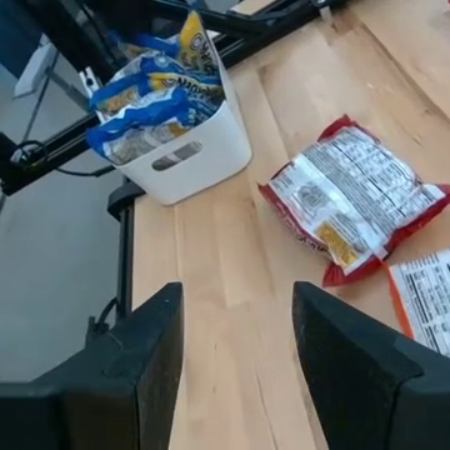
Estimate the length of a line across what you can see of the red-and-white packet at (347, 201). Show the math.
True size ≈ 9.4 cm
Opposite edges: (300, 239), (400, 160)
Size in pixels = √((400 - 300)² + (239 - 160)²) = 127 px
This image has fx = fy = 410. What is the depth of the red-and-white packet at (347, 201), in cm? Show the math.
Depth = focal length · true size / size in pixels = 410 · 9.4 / 127 = 30.3 cm
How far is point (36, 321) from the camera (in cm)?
180.7
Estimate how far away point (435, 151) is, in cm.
33.5
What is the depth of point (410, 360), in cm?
6.4
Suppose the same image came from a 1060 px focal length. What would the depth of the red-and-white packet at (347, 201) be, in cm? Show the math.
Depth = focal length · true size / size in pixels = 1060 · 9.4 / 127 = 78.5 cm
